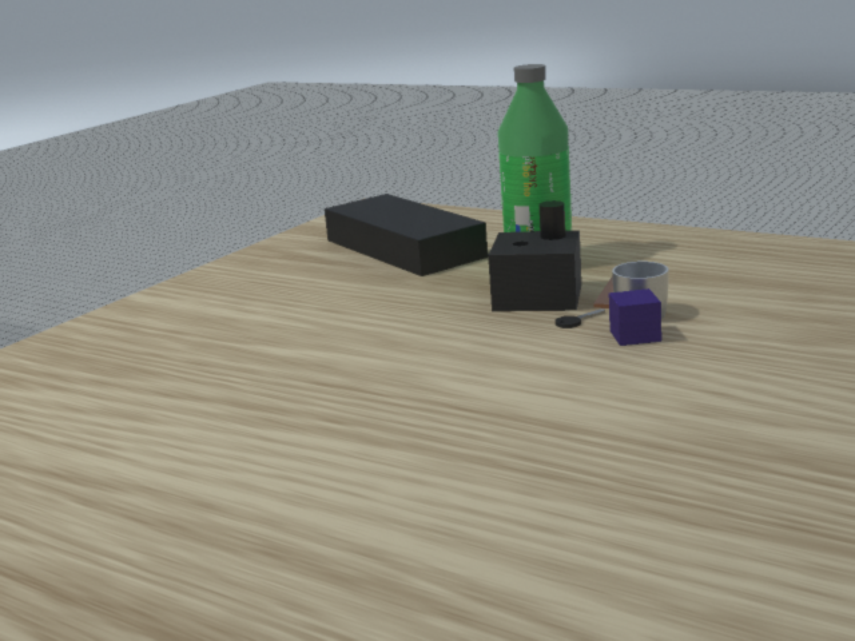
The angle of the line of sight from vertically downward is 70 deg.
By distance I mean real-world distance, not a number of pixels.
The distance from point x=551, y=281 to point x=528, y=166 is 0.13 m.
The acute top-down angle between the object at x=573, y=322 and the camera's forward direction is 61 deg.
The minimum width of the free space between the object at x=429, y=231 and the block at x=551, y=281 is 0.08 m.
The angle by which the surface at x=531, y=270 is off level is 90 deg.
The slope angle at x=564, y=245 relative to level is 1 deg.
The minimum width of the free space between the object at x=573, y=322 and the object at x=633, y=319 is 0.03 m.
